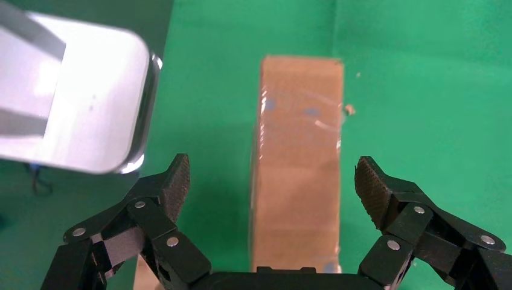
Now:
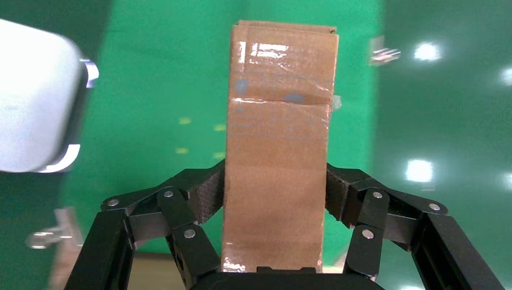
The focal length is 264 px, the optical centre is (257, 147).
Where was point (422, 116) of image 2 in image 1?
out of view
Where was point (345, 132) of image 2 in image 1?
[483, 107]
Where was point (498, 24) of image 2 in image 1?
out of view
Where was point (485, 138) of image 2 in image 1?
out of view
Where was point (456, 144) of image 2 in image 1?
out of view
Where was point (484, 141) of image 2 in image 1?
out of view
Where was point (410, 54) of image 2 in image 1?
out of view
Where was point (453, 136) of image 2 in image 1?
out of view
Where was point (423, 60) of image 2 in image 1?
out of view
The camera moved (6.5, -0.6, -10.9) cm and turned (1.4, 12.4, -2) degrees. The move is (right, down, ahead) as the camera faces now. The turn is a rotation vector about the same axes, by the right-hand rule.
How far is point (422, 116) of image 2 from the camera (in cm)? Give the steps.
In image 1: out of view, so can't triangulate
Estimated depth ≈ 63.7 cm
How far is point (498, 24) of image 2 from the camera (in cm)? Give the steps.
In image 1: out of view, so can't triangulate
Estimated depth ≈ 69.9 cm
